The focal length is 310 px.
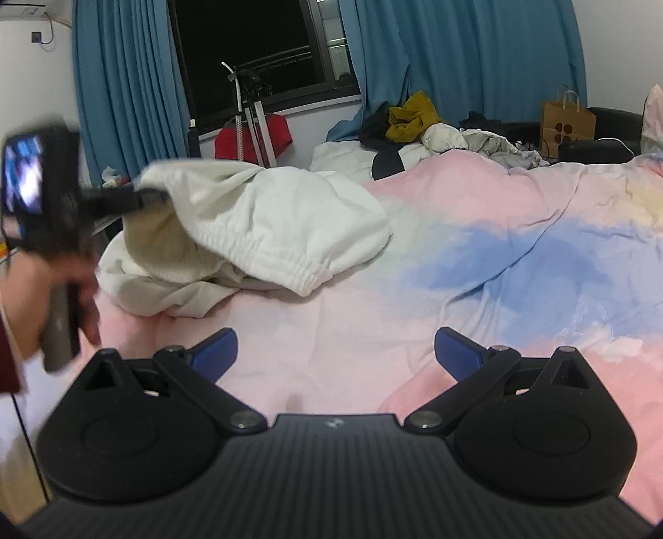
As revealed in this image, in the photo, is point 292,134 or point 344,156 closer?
point 344,156

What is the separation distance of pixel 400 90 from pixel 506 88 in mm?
659

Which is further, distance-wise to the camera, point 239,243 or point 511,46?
point 511,46

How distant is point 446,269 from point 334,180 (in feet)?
0.71

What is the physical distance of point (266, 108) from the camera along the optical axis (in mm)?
1597

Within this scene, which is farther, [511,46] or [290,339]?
[511,46]

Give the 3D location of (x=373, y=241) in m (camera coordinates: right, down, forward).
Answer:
(0.042, -0.026, 0.384)

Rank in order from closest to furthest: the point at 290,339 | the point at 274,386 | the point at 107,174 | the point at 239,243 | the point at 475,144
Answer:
1. the point at 274,386
2. the point at 290,339
3. the point at 239,243
4. the point at 475,144
5. the point at 107,174

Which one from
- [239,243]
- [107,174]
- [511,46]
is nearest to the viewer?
[239,243]

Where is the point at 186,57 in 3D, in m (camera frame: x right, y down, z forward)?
(-0.988, -1.321, 1.480)

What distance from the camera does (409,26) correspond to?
1264mm

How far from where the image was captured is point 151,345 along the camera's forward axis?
1.058 feet

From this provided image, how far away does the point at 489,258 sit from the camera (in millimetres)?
333

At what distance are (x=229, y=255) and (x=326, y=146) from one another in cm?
116.3

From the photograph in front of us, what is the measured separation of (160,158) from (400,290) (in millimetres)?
1857

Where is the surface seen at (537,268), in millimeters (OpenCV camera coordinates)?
(227, 7, 301)

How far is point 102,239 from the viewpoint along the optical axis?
5.515 feet

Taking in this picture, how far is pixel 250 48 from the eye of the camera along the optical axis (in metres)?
1.51

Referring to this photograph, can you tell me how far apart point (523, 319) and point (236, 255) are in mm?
313

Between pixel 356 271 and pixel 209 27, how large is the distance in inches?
78.99

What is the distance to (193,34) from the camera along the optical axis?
1.41 metres

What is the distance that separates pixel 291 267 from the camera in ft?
1.12

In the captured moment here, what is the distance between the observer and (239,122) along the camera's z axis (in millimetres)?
1296
